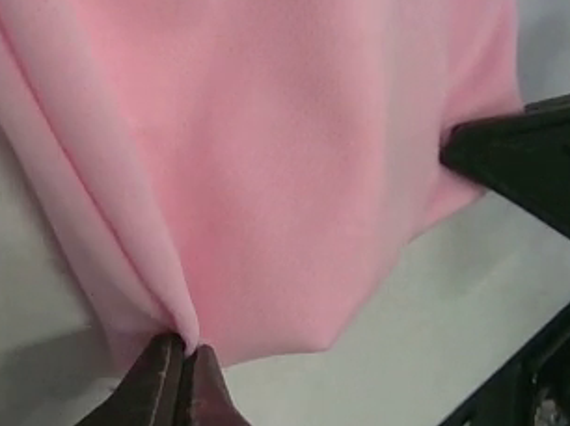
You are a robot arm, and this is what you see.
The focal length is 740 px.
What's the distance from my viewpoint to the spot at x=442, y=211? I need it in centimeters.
26 cm
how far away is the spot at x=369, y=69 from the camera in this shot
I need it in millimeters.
191 mm
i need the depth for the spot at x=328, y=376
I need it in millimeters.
233 mm
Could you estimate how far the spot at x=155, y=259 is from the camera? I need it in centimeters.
14 cm
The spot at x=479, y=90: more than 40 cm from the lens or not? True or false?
False
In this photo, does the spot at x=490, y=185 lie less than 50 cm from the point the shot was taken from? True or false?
True
